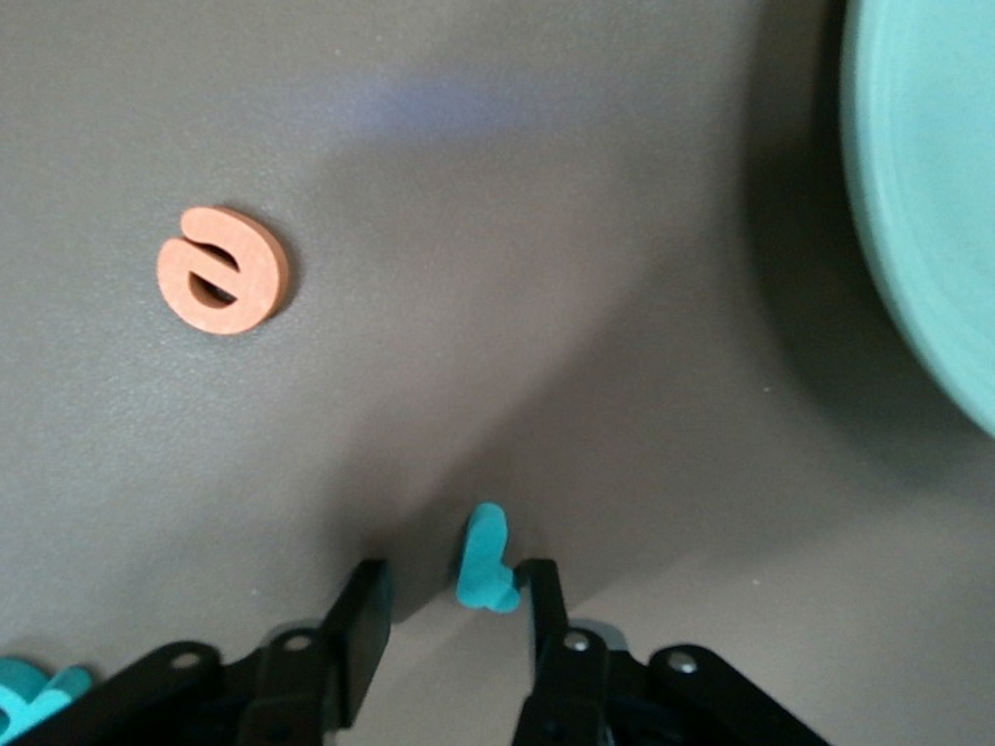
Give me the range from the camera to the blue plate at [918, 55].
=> The depth is 0.122 m.
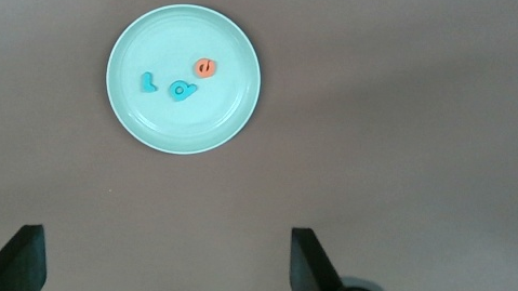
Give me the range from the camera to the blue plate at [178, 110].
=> The depth is 0.574 m.
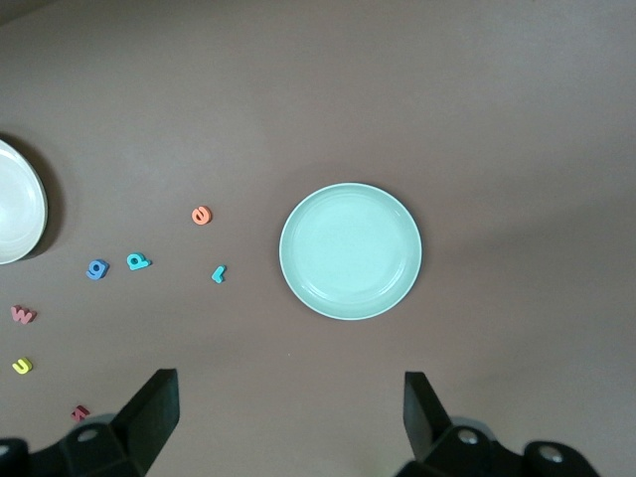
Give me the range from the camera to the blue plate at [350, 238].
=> The depth is 0.557 m.
